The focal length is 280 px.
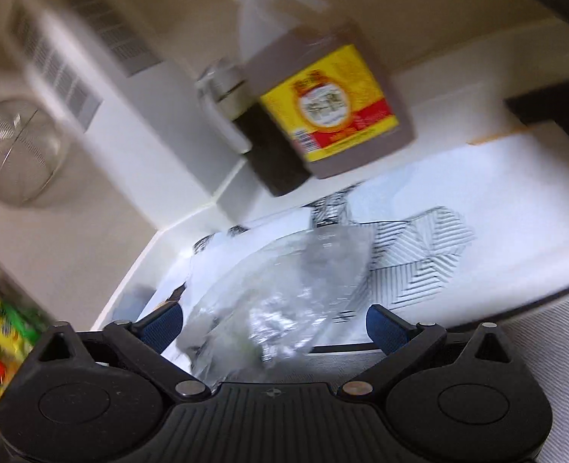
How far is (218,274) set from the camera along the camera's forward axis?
303 millimetres

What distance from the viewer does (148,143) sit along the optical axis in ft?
1.065

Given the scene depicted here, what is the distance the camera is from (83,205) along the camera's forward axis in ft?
1.131

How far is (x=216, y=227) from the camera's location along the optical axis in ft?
1.259

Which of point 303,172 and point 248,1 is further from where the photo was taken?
point 303,172

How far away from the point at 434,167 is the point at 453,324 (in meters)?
0.118

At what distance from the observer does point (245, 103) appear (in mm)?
312

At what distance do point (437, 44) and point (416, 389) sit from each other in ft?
1.248

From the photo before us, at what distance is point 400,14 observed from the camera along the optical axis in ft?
0.828

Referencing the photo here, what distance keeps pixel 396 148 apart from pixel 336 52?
11.8 cm

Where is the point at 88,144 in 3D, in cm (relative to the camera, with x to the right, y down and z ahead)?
(-30.0, -13.7, 34.7)

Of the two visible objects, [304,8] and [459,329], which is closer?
[459,329]

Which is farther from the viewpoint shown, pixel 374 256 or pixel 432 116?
pixel 432 116

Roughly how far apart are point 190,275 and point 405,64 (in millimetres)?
396

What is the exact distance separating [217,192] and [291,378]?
27.8cm

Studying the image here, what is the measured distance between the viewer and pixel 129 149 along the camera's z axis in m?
0.338

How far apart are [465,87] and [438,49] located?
5.8 centimetres

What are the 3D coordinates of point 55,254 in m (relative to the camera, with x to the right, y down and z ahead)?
(-0.314, 0.030, 0.296)

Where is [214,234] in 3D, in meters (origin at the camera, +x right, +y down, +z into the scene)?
(-0.097, 0.004, 0.386)

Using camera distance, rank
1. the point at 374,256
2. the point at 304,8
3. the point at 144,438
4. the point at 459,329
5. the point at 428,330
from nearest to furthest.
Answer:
the point at 144,438 < the point at 428,330 < the point at 459,329 < the point at 374,256 < the point at 304,8

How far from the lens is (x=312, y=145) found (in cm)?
30.4

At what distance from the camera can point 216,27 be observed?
12.70 inches

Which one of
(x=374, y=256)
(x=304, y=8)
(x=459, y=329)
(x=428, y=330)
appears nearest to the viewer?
(x=428, y=330)
